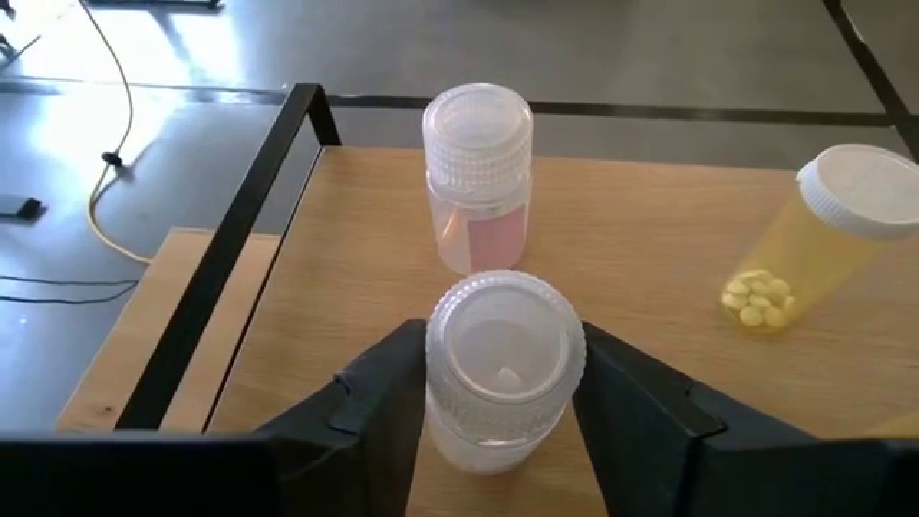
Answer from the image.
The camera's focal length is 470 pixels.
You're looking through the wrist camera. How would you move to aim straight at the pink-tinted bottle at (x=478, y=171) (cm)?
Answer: 0.6 left, 3.5 up
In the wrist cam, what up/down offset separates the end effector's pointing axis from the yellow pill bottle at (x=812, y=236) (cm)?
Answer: 2.2 up
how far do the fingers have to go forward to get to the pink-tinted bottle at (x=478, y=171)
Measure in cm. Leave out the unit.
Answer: 3.4
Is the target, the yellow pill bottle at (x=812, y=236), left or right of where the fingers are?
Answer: right
